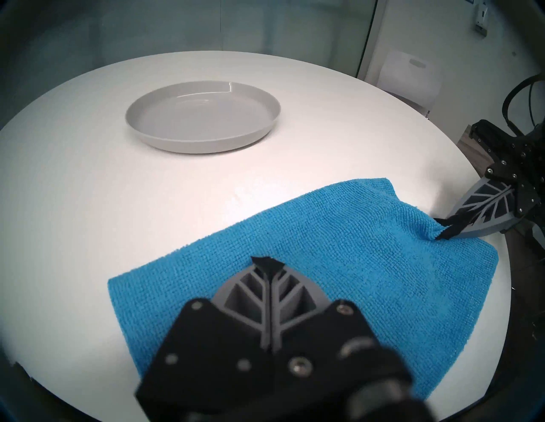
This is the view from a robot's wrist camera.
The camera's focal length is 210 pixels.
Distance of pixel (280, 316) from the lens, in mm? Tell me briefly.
The photo places pixel (280, 316) at a depth of 77 millimeters.

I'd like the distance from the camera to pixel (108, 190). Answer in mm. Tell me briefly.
The depth of pixel (108, 190) is 159 millimeters.

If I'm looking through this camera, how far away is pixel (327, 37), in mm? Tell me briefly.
The camera is separated from pixel (327, 37) by 1125 millimeters.

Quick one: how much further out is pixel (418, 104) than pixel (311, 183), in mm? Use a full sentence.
Along the optical axis, pixel (418, 104) is offset behind pixel (311, 183) by 1130 millimeters.

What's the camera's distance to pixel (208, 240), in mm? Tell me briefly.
Pixel (208, 240) sits 129 millimeters from the camera.

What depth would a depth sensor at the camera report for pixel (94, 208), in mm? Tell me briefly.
The camera sees pixel (94, 208) at a depth of 144 millimeters.

